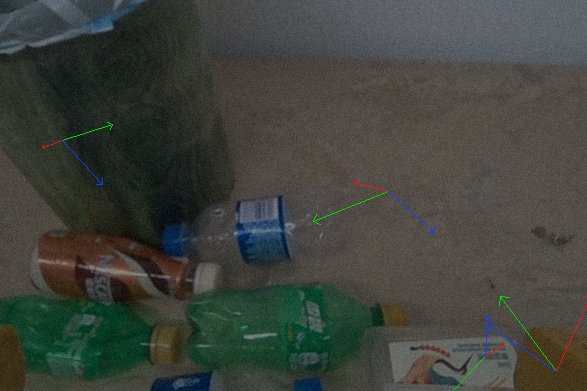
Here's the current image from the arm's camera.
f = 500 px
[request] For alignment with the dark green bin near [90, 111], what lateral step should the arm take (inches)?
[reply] 5.2 left
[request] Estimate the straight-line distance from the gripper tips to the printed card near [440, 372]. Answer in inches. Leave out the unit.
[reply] 9.5
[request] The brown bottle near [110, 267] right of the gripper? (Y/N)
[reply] N.
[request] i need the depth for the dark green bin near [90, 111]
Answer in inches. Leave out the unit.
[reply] 14.2
